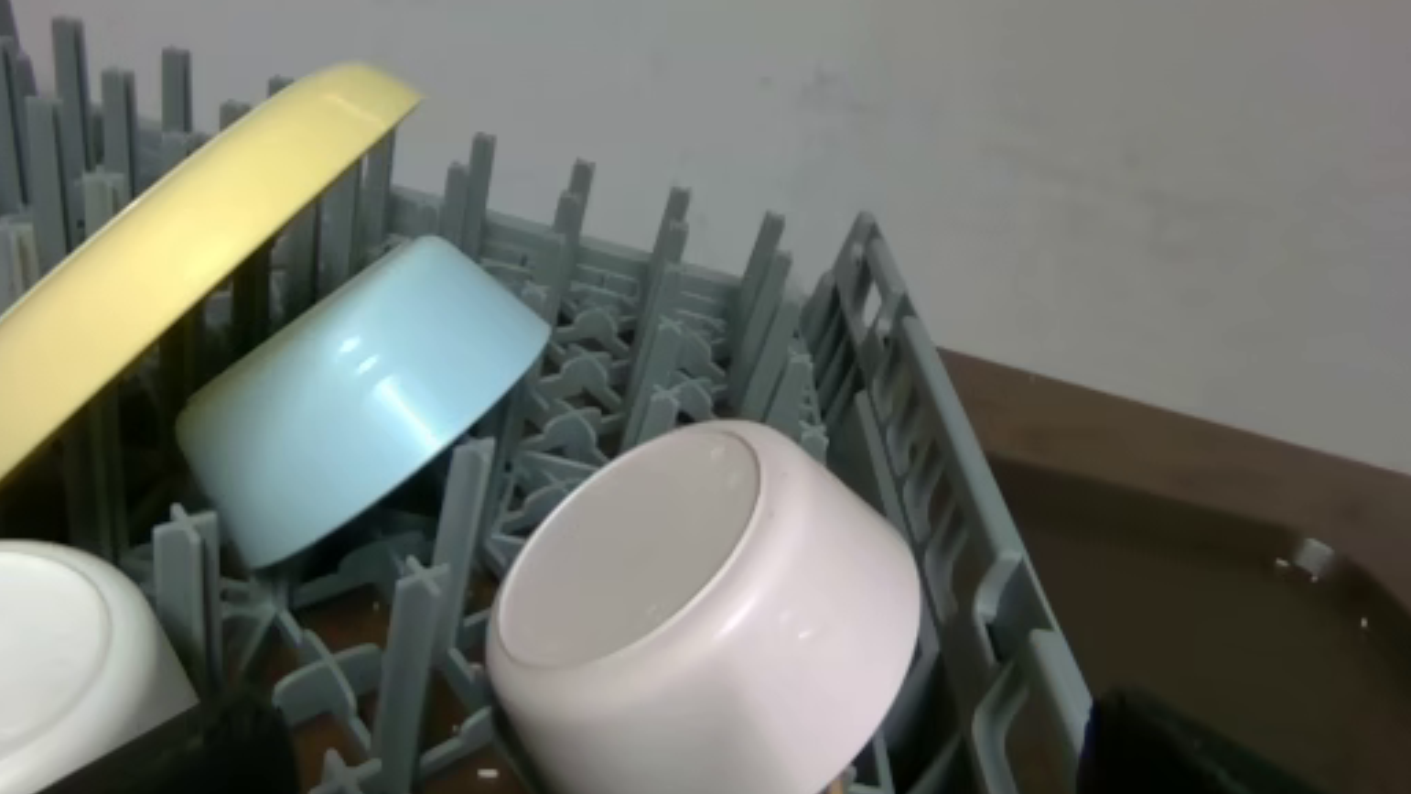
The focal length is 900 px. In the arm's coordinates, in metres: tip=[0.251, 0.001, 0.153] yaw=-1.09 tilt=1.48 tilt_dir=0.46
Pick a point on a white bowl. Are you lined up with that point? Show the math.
White bowl: pixel (709, 622)
Where the gripper would land if lowered vertically: below the picture
Error right in the picture ≈ 0.024 m
Error up in the picture ≈ 0.077 m
Picture right, in the arm's axes = (cos(yaw), sin(yaw)) = (cos(-1.09), sin(-1.09)) = (0.462, -0.887)
Picture up, in the arm's axes = (-sin(yaw), cos(yaw)) = (0.887, 0.462)
Move = error right × picture right + error up × picture up = 0.024 × (0.462, -0.887) + 0.077 × (0.887, 0.462) = (0.079, 0.014) m
Goal = tip + move = (0.251, 0.001) + (0.079, 0.014) = (0.330, 0.015) m
Distance to move = √(0.079² + 0.014²) = 0.080 m
Lined up (within 0.02 m)? 0.080 ≥ 0.02, so no
